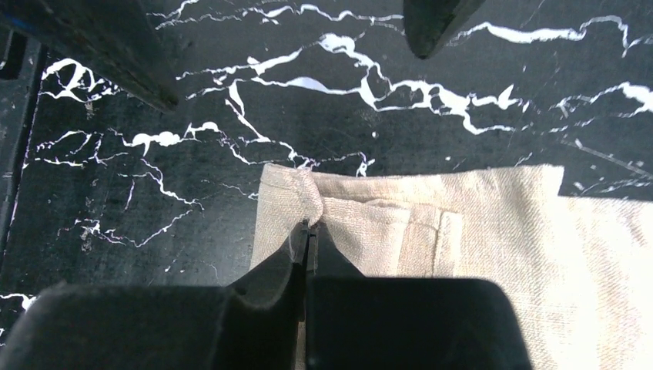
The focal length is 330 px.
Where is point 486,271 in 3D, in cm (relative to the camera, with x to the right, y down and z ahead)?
(7.5, 3.9, 15.6)

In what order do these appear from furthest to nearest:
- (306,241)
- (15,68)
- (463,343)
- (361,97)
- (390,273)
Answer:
(15,68)
(361,97)
(390,273)
(306,241)
(463,343)

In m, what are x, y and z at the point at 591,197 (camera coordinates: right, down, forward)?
(0.127, 0.004, 0.159)

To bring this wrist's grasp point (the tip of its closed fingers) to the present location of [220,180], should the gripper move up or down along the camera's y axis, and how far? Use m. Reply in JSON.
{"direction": "up", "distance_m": 0.022}

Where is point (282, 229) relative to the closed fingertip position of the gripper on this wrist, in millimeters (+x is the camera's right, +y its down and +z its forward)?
(-15, 3, 22)

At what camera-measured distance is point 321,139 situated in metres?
0.180

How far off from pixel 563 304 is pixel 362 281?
0.160m

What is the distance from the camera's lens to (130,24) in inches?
2.91

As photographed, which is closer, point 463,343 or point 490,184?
point 463,343

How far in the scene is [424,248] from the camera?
0.160m

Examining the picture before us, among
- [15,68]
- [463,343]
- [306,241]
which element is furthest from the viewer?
[15,68]

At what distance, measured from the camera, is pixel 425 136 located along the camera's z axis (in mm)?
174

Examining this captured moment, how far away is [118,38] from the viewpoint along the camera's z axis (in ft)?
0.217

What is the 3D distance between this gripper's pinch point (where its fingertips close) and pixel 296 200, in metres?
0.026

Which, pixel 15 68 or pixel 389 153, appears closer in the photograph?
pixel 389 153

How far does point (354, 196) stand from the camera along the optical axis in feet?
0.561

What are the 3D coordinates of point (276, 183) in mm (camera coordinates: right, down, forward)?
(-26, -2, 175)

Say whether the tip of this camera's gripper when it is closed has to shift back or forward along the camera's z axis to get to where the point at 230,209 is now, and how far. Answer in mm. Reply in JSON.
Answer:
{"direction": "forward", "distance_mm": 30}

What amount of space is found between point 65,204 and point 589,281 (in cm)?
27.6

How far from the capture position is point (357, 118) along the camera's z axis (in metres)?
0.180

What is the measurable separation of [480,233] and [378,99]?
0.086 meters

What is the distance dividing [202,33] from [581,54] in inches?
8.28

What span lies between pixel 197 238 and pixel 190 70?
9.9 centimetres

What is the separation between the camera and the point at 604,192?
0.159 metres

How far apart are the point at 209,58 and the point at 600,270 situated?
9.02 inches

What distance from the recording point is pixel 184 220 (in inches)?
7.15

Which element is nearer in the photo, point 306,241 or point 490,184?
point 306,241
